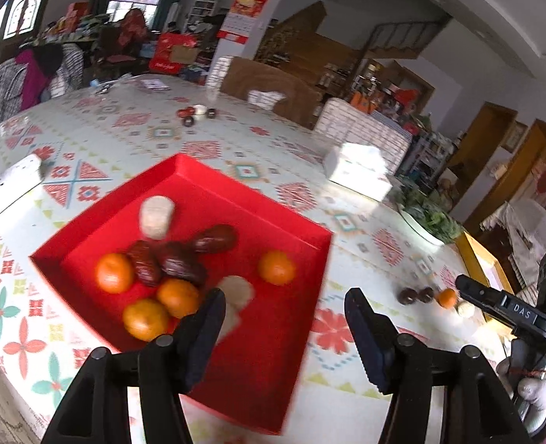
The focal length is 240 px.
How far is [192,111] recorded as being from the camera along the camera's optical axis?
487 mm

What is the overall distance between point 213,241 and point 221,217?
2.44 inches

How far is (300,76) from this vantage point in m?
3.211

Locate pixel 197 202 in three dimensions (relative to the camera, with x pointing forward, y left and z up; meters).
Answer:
(0.291, 0.094, 0.025)

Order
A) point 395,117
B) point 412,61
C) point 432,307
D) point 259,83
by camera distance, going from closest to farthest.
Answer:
point 432,307, point 259,83, point 395,117, point 412,61

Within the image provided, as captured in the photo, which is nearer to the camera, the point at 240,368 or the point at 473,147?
the point at 240,368

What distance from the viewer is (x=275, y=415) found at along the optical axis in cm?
13.3

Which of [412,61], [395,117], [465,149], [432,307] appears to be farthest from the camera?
[412,61]

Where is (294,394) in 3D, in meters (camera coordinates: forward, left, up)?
(0.132, -0.013, -0.116)

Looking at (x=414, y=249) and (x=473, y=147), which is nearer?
(x=414, y=249)

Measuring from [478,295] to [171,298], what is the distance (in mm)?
290

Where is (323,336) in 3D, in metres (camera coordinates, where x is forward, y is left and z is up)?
(0.217, -0.050, -0.114)

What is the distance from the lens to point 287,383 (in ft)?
0.499

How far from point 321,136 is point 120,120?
1.887ft

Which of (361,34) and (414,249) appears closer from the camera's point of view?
(414,249)

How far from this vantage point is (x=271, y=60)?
123.80 inches

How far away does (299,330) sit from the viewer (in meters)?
0.202

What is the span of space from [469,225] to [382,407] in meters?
3.054

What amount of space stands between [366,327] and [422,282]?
0.356 m

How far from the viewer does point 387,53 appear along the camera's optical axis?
3.409 metres

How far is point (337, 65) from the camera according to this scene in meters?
3.231

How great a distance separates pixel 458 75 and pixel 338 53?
2455mm

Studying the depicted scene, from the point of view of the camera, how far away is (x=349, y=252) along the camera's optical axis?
333mm
